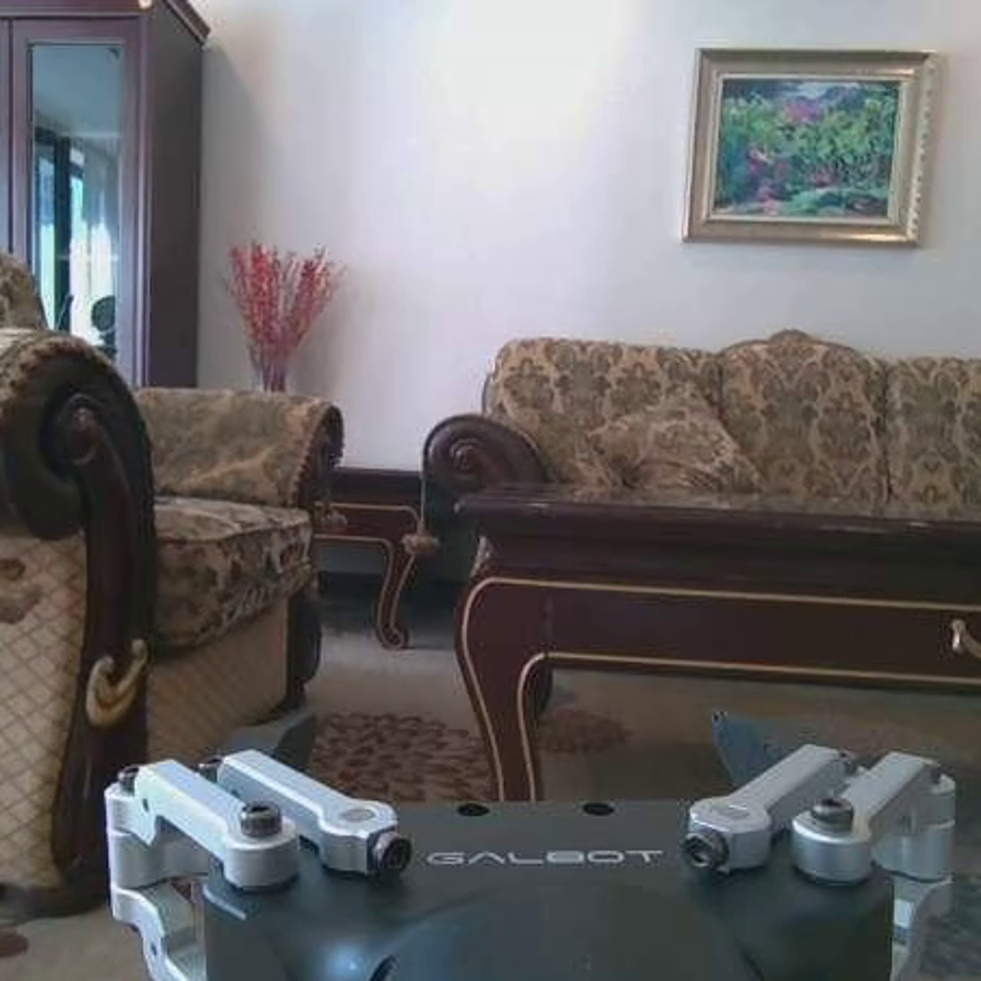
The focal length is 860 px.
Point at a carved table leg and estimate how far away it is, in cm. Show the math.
Location: (500, 650)
Endpoints: (469, 692), (549, 685)
Size in pixels = √((549 − 469)² + (692 − 685)²) = 80 px
Actual size ≈ 10.5 cm
Depth = focal length × actual size / size in pixels = 860 × 10.5 / 80 = 112.9 cm
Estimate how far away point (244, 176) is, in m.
3.220
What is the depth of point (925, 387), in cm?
276.2
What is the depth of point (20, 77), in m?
2.839
